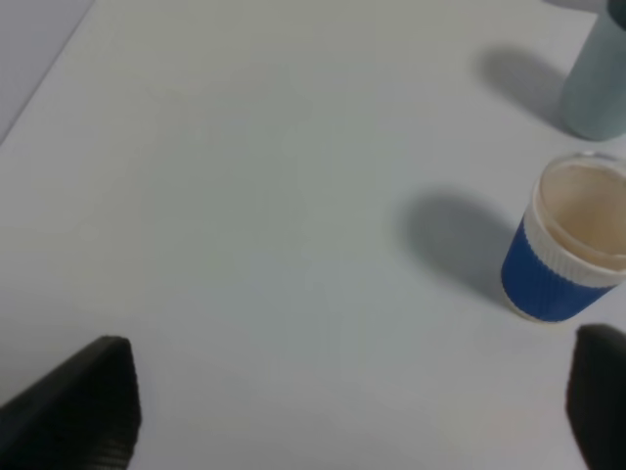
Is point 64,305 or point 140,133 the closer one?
point 64,305

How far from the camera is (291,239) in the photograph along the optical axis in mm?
474

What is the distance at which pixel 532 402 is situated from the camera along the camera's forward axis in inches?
15.77

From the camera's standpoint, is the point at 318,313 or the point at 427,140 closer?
the point at 318,313

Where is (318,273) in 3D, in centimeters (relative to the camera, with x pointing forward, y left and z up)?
(45.7, -0.5, -3.2)

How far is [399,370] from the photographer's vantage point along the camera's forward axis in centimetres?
41.2

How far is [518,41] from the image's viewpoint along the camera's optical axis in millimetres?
620

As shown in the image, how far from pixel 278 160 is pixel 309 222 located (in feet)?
0.240

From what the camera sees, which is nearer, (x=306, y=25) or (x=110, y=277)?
(x=110, y=277)

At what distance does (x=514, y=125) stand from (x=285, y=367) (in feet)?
1.021

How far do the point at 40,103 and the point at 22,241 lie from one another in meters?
0.159

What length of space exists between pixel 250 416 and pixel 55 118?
1.104ft

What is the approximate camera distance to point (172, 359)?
41.5 centimetres

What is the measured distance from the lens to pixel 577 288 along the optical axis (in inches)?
14.83

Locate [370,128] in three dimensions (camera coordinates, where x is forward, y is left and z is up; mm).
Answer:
(545, -53, 94)

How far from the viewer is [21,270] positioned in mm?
457

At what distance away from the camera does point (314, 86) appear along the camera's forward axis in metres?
0.578

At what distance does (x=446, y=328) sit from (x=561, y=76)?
31.0 cm

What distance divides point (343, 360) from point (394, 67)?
317mm

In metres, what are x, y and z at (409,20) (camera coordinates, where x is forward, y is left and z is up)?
(0.640, -0.104, 0.226)

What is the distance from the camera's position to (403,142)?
53.6 centimetres
